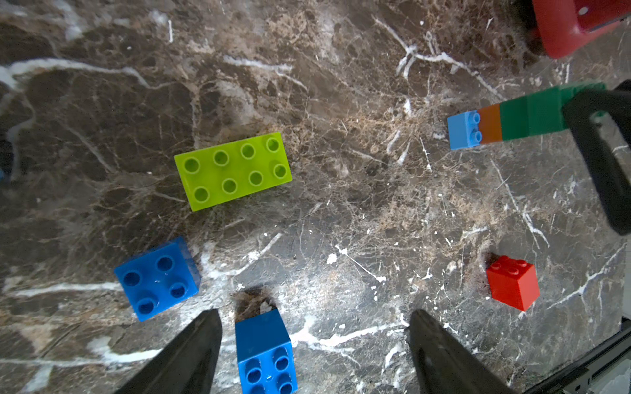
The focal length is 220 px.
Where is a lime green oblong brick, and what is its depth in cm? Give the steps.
Pixel: (226, 171)
Endpoints: (182, 184), (285, 152)
Size in the image = sqrt((285 - 182)^2 + (184 - 152)^2) = 108 px
True size: about 6.3 cm
Depth = focal length * true size / size in the image = 220 * 6.3 / 108 = 12.8 cm
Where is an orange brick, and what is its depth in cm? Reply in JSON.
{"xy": [489, 126], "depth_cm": 20.7}
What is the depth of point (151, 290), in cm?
12.3
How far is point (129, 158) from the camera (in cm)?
13.2
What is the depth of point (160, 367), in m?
0.07
